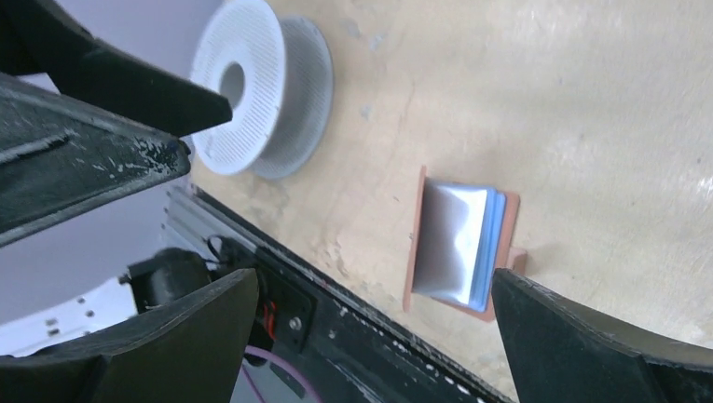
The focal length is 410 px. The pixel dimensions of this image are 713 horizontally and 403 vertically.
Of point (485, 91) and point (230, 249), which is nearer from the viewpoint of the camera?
point (485, 91)

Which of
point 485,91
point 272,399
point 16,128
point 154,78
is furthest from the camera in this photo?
point 272,399

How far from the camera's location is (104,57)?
20.8cm

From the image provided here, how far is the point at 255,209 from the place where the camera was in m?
0.54

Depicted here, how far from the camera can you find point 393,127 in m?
0.39

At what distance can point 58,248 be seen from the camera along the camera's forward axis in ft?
2.00

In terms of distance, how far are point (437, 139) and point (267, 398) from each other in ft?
1.24

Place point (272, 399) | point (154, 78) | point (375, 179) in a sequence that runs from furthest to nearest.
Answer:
1. point (272, 399)
2. point (375, 179)
3. point (154, 78)

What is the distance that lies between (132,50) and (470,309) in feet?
1.89

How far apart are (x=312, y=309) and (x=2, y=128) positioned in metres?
0.35

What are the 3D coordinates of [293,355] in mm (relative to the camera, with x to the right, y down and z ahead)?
(-73, 179, 469)

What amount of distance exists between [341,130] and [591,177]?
0.25 metres

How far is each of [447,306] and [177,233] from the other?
0.51m

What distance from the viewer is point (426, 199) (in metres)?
0.35

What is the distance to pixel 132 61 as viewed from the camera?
0.21 metres

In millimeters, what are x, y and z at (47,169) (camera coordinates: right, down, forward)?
(-97, -10, 131)

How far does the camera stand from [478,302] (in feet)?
1.03

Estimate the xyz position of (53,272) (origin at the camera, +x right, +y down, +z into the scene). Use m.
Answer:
(-0.447, 0.105, 0.613)

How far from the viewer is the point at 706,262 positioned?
0.23 m

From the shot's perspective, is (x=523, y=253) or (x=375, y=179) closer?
(x=523, y=253)

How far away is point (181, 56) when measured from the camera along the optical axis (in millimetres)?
641

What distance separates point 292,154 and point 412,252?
0.705 ft
